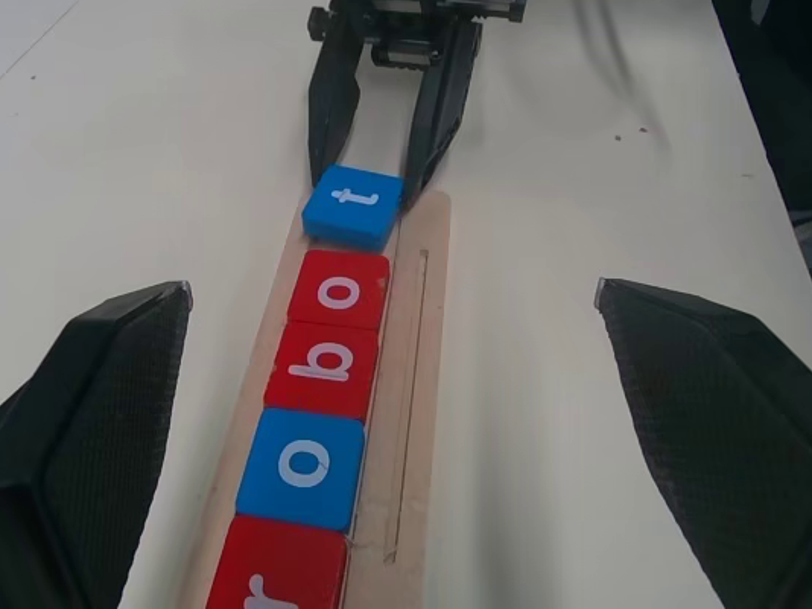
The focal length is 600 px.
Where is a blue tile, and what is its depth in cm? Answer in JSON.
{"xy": [301, 475], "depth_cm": 16.7}
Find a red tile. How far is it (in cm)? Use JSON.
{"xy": [274, 564], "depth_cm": 15.2}
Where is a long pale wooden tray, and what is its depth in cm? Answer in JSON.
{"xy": [385, 574], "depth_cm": 15.8}
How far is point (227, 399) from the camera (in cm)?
19.6
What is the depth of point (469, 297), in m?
0.21
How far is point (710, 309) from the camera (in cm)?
8.1
